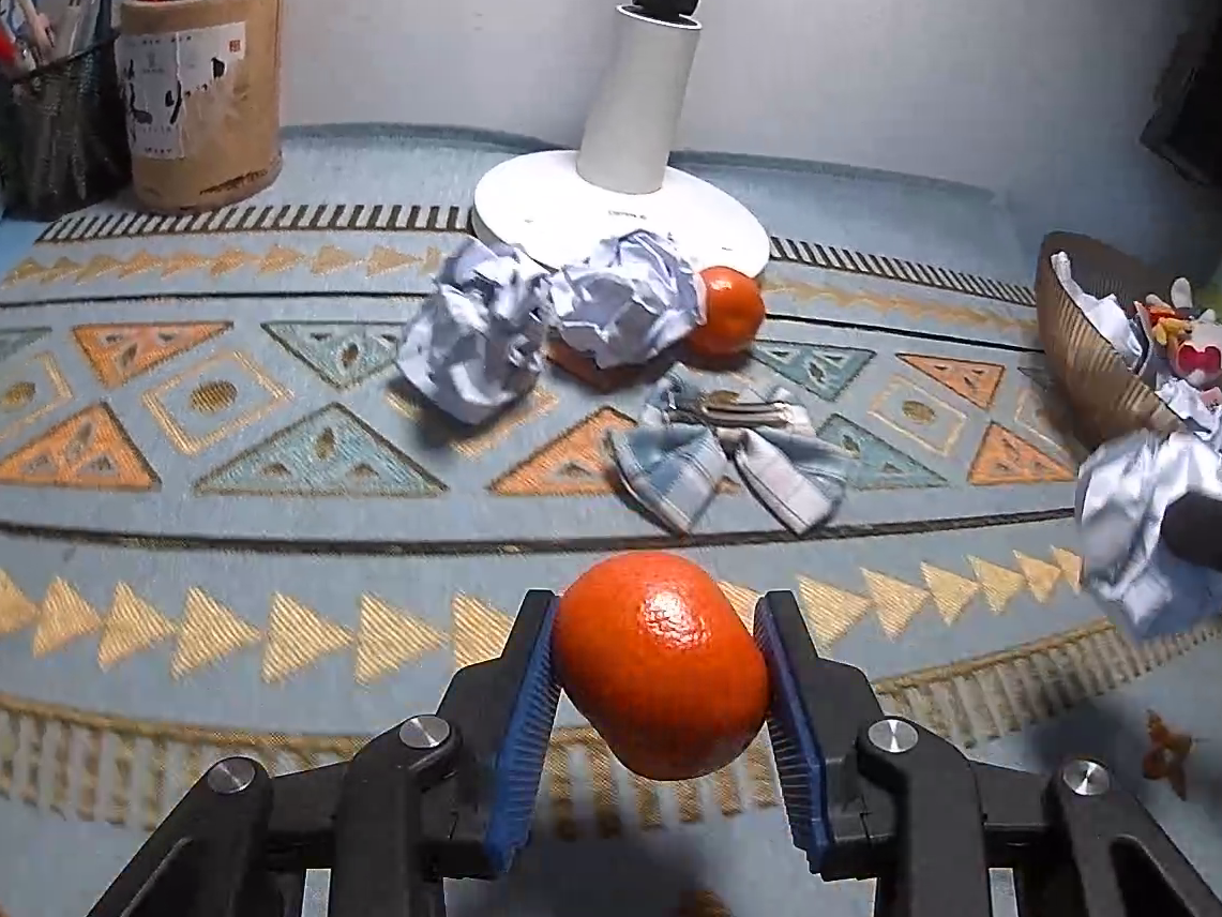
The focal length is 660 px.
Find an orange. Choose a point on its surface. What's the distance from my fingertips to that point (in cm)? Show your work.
Where the fingertips would meet: pixel (652, 612), depth ≈ 13.1 cm
Orange: pixel (659, 660), depth ≈ 9.4 cm
Ahead = object depth - fingertip depth = 9.4 - 13.1 = -3.7 cm
Right of the fingertips ≈ 0.1 cm
Down from the fingertips ≈ -0.2 cm
Straight-line distance = sqrt(ahead^2 + right^2 + down^2) = sqrt((-3.7)^2 + 0.1^2 + (-0.2)^2) = 3.7 cm
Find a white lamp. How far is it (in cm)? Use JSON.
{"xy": [552, 206], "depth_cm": 31.9}
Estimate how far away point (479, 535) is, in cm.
19.4
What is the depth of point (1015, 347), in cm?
38.0
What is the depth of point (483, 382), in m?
0.212
